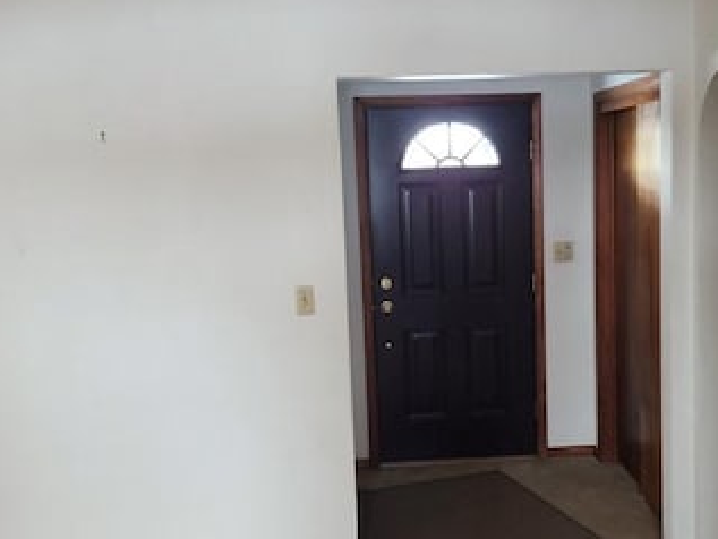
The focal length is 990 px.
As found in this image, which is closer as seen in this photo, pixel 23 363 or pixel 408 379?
pixel 23 363

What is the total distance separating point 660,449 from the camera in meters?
4.01

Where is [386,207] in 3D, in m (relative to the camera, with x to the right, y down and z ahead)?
(0.14, -0.30, 4.84)

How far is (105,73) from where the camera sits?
3.41 meters

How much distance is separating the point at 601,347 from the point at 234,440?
2132 millimetres

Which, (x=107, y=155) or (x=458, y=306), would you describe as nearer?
(x=107, y=155)

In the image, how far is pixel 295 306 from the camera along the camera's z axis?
351cm

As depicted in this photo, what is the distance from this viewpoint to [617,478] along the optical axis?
184 inches

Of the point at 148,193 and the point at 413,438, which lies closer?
the point at 148,193

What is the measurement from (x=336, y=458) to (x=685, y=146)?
1.67 m

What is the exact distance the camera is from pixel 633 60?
3424 millimetres

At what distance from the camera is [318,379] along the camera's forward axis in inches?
139

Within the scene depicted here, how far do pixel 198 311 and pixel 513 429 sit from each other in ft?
7.13

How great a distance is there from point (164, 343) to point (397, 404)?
1783mm

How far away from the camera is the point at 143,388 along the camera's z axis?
11.6ft

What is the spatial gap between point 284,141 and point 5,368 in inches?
48.9

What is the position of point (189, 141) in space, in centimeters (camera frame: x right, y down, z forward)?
(-58, -44, 344)

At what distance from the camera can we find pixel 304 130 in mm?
3441

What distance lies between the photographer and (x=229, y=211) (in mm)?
3469

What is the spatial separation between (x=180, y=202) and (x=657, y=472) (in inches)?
88.9

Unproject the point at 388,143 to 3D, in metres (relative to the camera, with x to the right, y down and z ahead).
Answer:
(0.15, -0.61, 4.80)
